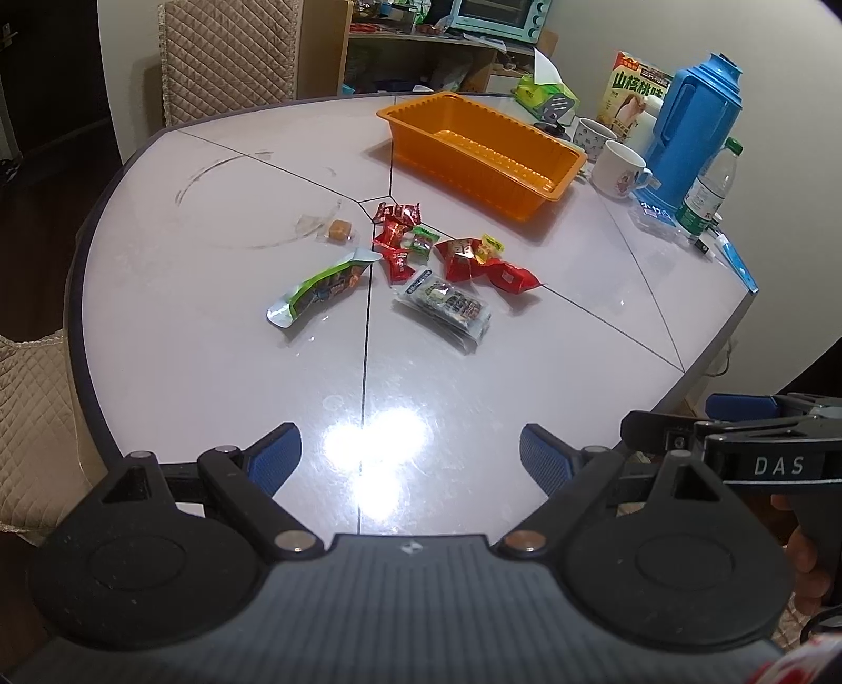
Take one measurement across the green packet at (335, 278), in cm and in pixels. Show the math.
Real span ≈ 12.0 cm
Opposite edges: (268, 320), (378, 253)
Span in pixels = √((378 − 268)² + (320 − 253)²) = 129 px
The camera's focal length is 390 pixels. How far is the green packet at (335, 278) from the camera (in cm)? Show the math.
Distance from the camera = focal length × real span ÷ span in pixels = 390 × 12.0 ÷ 129 = 36.3 cm
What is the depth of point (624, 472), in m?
0.085
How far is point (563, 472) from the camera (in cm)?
10.2
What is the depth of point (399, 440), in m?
0.297
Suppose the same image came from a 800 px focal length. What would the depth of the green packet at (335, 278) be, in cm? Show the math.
Distance from the camera = focal length × real span ÷ span in pixels = 800 × 12.0 ÷ 129 = 74.4 cm
